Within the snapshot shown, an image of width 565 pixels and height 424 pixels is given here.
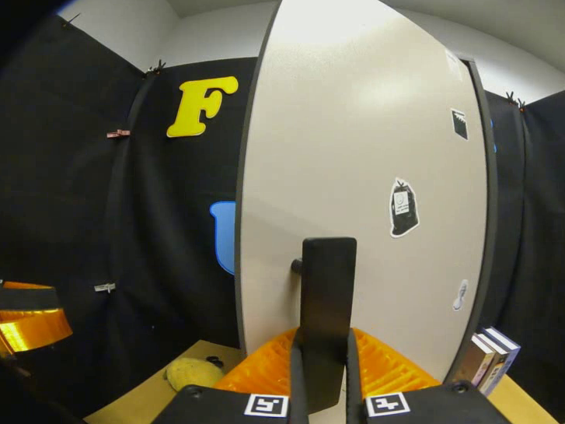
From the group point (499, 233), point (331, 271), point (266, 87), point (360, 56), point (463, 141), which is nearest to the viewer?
point (331, 271)

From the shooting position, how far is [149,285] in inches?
34.12

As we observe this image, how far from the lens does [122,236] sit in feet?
2.844

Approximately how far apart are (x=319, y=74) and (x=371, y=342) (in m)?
0.203

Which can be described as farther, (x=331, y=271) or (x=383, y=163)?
(x=383, y=163)

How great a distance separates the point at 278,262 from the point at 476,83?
42.9 cm

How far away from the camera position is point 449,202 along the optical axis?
223 mm

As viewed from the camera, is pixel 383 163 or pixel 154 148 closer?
pixel 383 163

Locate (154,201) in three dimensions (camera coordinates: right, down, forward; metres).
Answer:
(-0.495, -0.045, 0.872)

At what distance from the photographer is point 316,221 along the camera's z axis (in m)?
0.159

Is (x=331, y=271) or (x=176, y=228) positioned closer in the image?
(x=331, y=271)

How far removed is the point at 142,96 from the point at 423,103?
1.160 meters

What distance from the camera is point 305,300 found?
11.4cm

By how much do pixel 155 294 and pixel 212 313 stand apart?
10.03 inches

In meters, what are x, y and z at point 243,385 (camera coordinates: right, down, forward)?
(-0.020, 0.078, 0.078)

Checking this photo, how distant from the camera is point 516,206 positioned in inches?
27.32

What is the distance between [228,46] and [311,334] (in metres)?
1.272

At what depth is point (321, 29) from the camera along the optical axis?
15.8cm

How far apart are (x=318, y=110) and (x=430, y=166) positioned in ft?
0.437

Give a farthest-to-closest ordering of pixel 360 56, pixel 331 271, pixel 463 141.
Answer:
pixel 463 141
pixel 360 56
pixel 331 271

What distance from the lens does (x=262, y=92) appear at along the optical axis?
14.2 centimetres

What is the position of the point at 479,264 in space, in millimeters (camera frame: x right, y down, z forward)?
(269, 84, 262)

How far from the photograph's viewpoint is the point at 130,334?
2.795 feet
